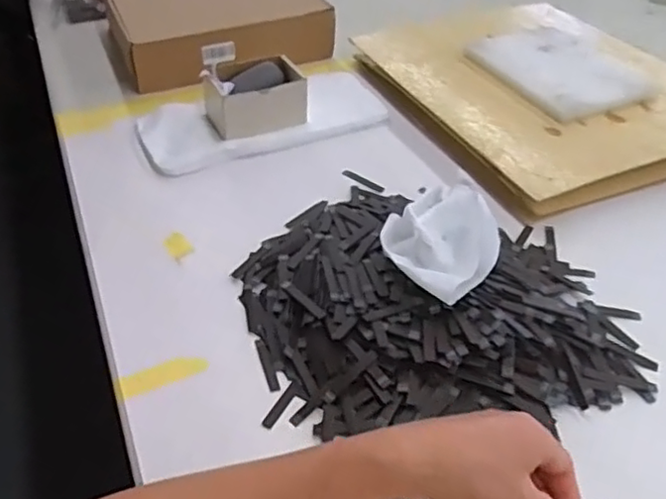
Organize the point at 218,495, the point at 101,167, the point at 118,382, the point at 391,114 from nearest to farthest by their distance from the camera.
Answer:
the point at 218,495, the point at 118,382, the point at 101,167, the point at 391,114

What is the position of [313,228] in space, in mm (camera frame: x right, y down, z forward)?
(-22, -23, 683)

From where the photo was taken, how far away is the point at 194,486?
1.187 feet

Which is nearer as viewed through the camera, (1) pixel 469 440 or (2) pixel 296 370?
(1) pixel 469 440

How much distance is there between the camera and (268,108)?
0.82 meters

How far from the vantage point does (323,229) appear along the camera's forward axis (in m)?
0.68

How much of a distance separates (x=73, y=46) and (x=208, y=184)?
17.80 inches

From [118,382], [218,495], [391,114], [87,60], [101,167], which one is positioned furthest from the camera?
[87,60]

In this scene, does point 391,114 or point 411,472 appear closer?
point 411,472

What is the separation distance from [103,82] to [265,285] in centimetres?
51.4

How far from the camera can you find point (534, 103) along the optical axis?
82.4 centimetres

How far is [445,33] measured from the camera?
978mm

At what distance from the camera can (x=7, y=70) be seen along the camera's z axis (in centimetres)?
184.7

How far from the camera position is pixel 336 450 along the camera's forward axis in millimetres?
370

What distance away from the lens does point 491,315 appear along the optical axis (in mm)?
580

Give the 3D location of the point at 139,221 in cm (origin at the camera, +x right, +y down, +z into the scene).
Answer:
(-23.0, -3.4, 73.3)

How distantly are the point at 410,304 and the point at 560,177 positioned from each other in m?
0.26

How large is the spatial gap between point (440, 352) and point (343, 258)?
142 millimetres

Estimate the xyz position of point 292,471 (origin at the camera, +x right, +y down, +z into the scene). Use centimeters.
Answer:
(-2.4, 12.7, 36.8)

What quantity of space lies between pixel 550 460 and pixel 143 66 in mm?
742

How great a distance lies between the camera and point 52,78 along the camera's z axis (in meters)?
0.94

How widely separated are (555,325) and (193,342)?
1.387 ft

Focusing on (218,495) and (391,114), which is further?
(391,114)
